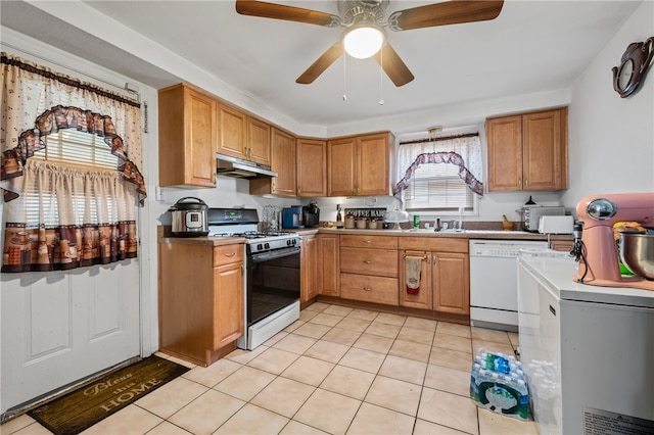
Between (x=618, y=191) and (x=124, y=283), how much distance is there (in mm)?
3706

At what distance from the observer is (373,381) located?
1.92 metres

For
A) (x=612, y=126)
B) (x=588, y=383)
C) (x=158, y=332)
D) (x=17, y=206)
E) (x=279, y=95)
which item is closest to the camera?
(x=588, y=383)

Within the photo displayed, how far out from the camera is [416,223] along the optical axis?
3.56 meters

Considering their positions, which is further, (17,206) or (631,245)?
(17,206)

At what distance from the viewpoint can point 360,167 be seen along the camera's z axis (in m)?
3.74

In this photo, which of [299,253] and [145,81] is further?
[299,253]

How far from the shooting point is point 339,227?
4.03 m

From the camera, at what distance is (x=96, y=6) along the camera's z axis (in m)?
1.66

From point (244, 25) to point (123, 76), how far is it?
1.12 m

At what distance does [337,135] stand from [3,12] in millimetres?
3084

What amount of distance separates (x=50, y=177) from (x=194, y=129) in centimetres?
100

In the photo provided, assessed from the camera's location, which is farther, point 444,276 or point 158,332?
point 444,276

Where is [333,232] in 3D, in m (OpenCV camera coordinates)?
(0.08, 0.19, 3.50)

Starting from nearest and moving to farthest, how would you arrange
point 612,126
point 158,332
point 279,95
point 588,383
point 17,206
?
point 588,383 < point 17,206 < point 612,126 < point 158,332 < point 279,95

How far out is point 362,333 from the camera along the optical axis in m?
2.71

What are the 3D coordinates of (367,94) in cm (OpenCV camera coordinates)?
(43, -131, 294)

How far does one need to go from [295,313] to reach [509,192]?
2.84 meters

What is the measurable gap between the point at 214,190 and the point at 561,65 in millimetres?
3409

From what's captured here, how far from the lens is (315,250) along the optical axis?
3.53 m

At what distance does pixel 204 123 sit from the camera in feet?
8.05

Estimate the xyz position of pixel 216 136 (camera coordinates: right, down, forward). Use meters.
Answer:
(-1.03, -0.76, 2.57)

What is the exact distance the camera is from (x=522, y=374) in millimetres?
1675
